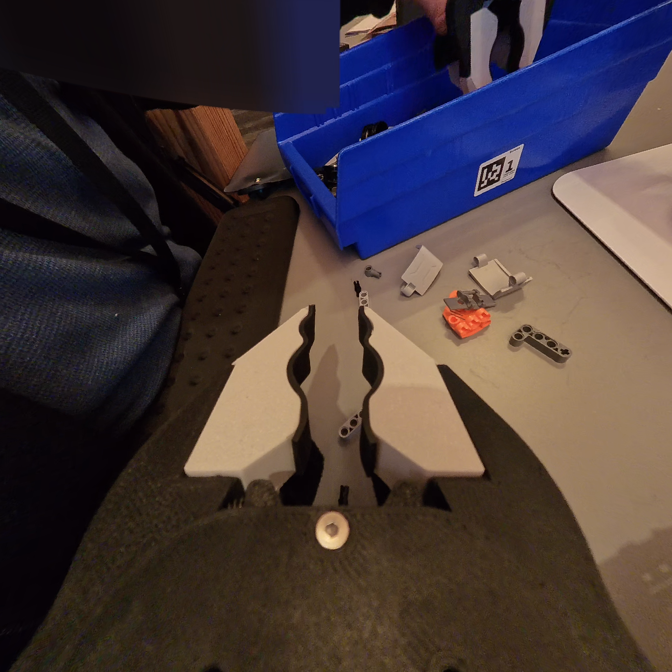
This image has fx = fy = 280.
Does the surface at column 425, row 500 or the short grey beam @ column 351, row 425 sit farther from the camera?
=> The short grey beam @ column 351, row 425.
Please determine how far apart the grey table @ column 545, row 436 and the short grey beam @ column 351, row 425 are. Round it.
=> Roughly 0.11m.
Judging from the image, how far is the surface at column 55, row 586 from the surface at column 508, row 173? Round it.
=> Roughly 0.42m.
